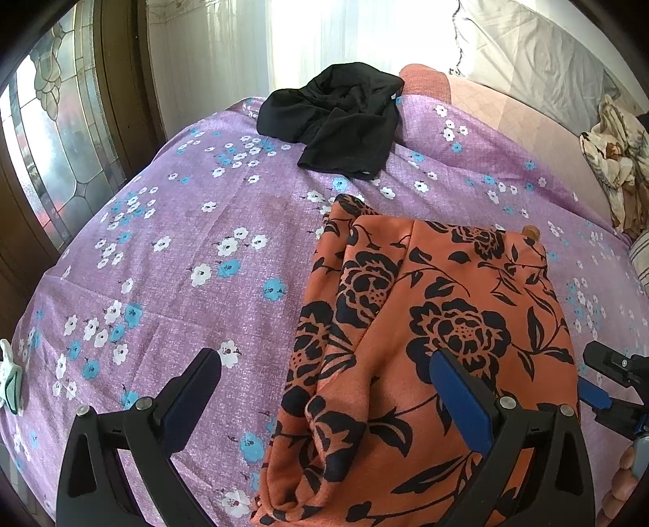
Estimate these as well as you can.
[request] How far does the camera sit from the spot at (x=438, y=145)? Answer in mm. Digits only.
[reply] 404
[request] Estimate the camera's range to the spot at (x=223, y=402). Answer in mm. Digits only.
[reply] 145
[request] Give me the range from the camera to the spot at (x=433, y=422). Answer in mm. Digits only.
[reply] 101
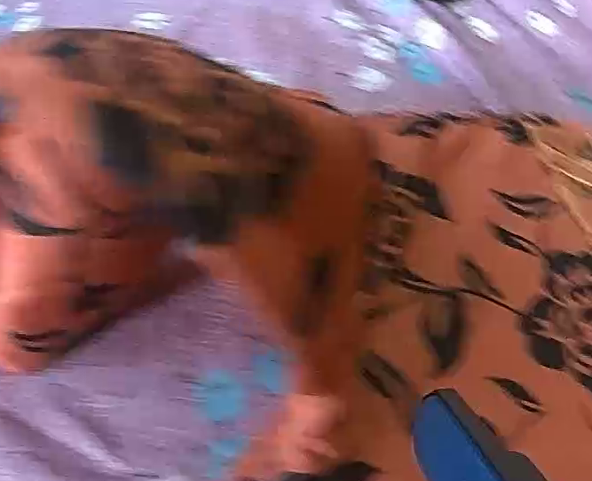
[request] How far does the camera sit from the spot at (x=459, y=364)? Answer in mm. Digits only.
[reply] 188
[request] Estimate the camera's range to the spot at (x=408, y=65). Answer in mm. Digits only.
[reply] 331
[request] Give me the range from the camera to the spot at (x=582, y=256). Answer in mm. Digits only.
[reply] 219
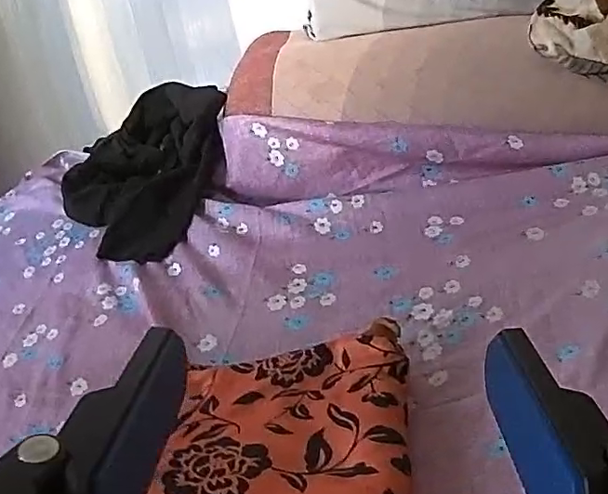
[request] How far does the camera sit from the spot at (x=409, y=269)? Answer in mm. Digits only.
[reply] 663
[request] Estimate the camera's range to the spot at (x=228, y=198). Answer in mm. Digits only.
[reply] 892
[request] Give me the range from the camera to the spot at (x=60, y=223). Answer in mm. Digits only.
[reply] 927
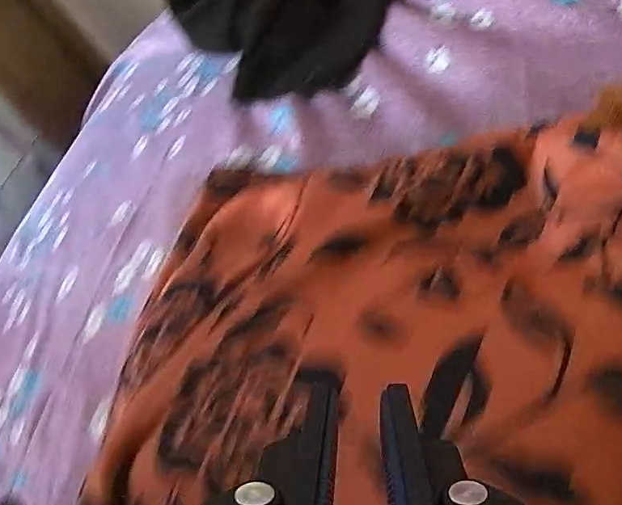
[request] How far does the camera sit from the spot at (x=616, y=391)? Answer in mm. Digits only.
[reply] 116
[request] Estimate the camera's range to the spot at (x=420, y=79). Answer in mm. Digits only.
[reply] 324
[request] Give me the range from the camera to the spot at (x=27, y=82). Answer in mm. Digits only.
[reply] 884
